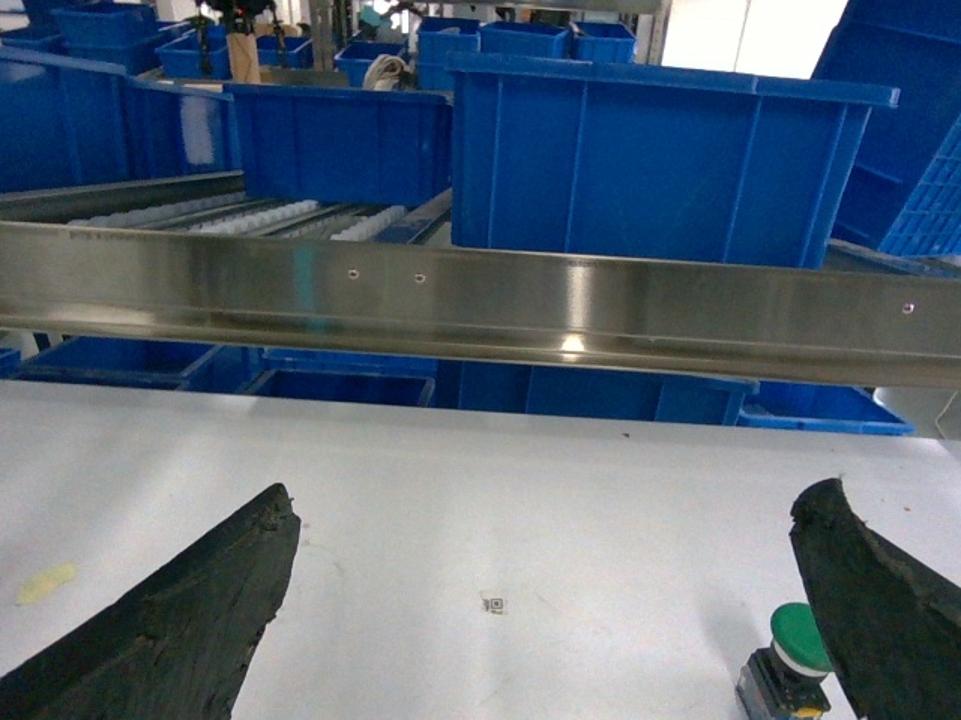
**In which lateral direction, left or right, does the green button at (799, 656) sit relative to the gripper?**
Confirmed: right.

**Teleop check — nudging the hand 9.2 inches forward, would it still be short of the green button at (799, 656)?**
No.

